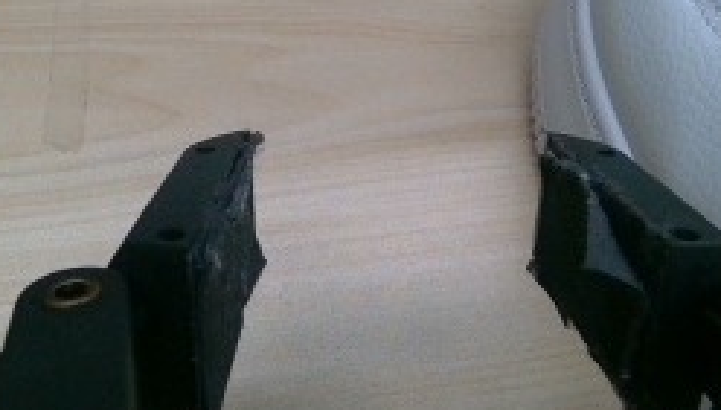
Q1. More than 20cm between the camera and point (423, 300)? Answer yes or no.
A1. No.

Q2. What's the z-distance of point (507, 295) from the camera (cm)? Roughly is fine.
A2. The depth is 14cm.

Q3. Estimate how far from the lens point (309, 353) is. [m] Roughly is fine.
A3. Close to 0.13m.

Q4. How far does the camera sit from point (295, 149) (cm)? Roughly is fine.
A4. Close to 16cm.

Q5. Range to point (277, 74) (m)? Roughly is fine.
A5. The camera is 0.17m from point (277, 74).

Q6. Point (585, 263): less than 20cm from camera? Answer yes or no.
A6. Yes.

